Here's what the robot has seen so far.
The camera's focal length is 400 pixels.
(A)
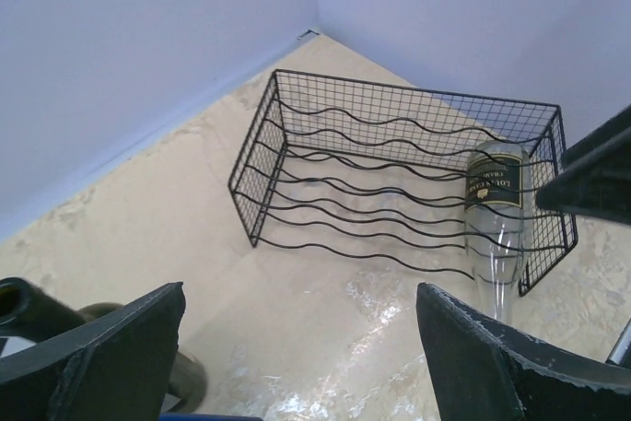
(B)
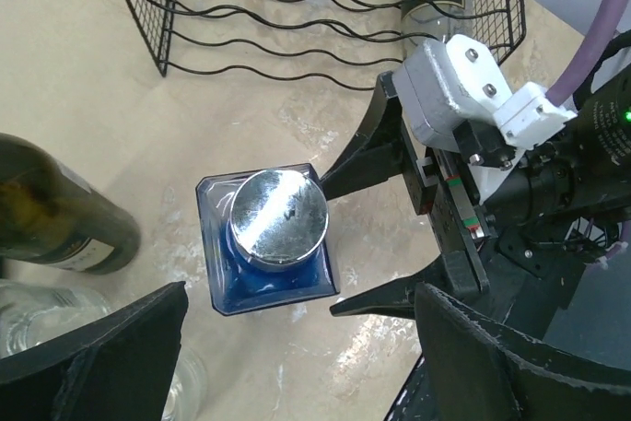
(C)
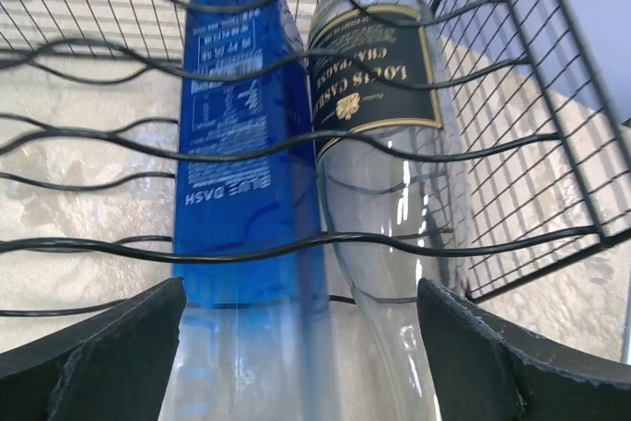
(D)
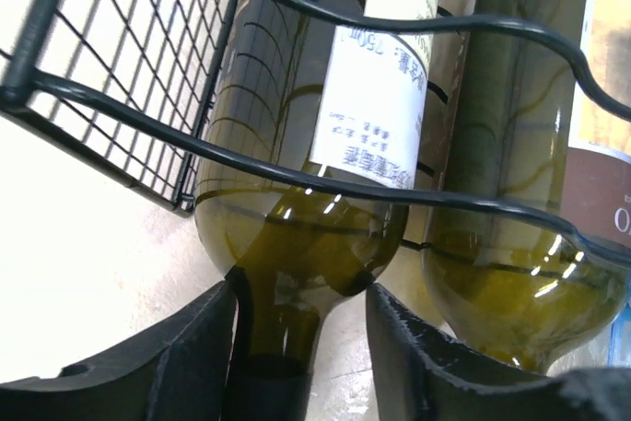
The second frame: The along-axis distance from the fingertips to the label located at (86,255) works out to 11 centimetres.
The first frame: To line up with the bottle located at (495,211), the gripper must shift right.
